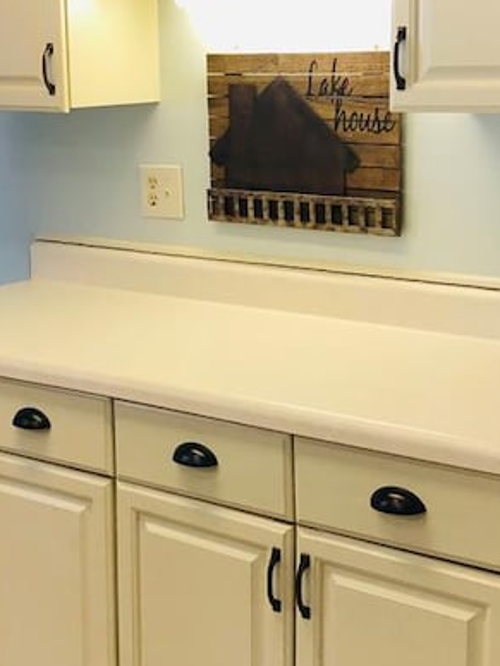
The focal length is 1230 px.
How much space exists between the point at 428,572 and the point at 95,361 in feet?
2.39

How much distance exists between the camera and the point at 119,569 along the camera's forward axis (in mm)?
2225

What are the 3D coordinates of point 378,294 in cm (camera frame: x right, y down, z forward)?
(26, -8, 246)

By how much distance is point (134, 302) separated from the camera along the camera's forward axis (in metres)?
2.75

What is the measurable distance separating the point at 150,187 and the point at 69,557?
931 millimetres

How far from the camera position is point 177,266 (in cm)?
277

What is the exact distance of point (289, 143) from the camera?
101 inches

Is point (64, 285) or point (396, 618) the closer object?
point (396, 618)

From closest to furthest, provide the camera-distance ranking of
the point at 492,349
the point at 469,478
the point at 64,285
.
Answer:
the point at 469,478 → the point at 492,349 → the point at 64,285

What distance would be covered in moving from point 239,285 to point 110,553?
0.70 metres

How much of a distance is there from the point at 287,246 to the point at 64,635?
91 cm

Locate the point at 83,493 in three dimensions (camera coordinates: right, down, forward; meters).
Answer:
(-0.30, 0.29, 2.25)

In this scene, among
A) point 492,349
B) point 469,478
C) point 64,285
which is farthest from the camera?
point 64,285

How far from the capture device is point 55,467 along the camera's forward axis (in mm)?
2288

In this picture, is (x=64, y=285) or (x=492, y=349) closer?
(x=492, y=349)

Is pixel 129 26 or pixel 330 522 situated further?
pixel 129 26

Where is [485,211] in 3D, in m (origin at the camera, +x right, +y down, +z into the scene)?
(0.45, -0.23, 2.32)

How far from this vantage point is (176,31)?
2.71 metres

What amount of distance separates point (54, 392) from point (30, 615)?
45cm

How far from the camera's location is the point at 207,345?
91.8 inches

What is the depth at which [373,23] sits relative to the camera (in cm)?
240

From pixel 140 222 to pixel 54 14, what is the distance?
575mm

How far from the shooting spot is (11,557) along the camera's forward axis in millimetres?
2383
